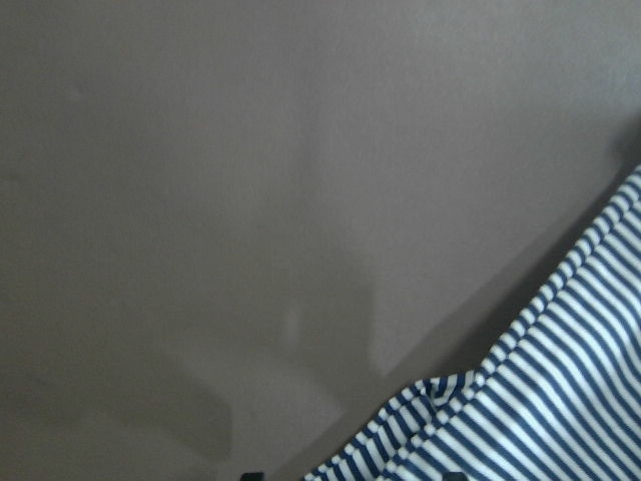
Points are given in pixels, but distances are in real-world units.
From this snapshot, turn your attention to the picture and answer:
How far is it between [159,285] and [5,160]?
60 millimetres

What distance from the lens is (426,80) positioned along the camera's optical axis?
17.3 centimetres

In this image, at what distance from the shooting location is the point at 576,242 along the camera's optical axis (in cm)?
19.2

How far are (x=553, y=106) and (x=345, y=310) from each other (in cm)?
11.6

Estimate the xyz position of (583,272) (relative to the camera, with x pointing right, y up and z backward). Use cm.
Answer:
(10.0, -1.1, -17.8)

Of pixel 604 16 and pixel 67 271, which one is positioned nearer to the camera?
pixel 67 271

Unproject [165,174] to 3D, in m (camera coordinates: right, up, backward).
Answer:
(-0.052, 0.023, -0.155)

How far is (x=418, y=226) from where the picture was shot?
177 mm

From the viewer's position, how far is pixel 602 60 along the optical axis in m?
0.189

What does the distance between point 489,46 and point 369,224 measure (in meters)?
0.082

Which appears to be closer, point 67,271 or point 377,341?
point 67,271

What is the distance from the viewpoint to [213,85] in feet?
0.512

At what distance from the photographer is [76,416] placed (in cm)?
15.6

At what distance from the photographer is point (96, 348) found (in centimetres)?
15.5

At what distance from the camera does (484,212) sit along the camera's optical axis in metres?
0.183

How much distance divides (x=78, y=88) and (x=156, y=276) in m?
0.064

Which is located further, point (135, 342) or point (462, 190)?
point (462, 190)

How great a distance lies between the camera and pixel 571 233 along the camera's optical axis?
0.629 feet

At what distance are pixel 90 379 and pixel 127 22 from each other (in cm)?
11.7

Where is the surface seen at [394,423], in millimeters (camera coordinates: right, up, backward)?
(27, -67, -173)

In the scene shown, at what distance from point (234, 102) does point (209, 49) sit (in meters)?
0.019
